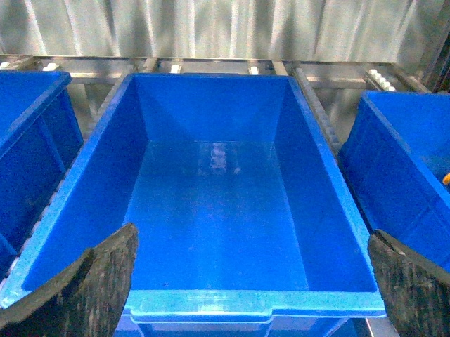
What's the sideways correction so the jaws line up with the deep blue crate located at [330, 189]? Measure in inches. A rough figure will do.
right: 5 in
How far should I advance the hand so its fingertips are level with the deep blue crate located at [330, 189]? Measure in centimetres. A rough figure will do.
23 cm
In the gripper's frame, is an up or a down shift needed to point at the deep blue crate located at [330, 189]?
down
